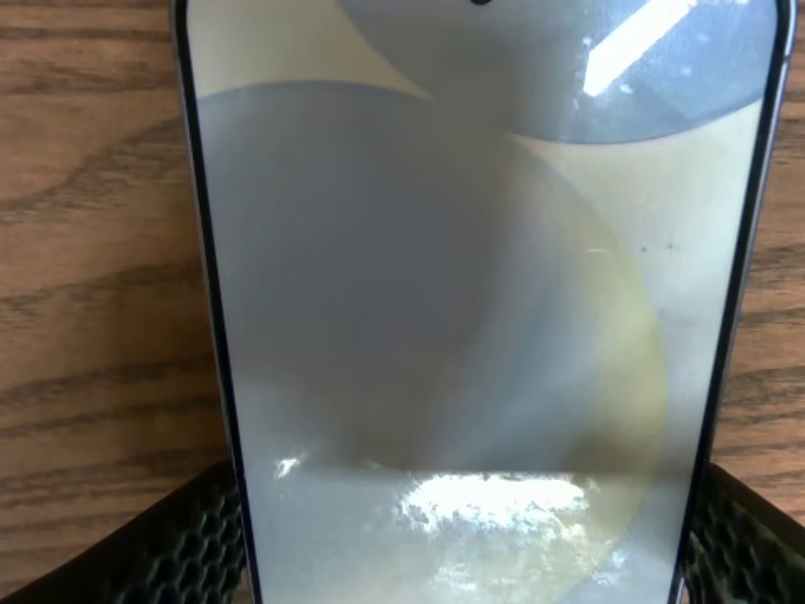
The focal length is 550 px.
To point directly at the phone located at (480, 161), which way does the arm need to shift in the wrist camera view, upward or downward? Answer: Needs to go up.
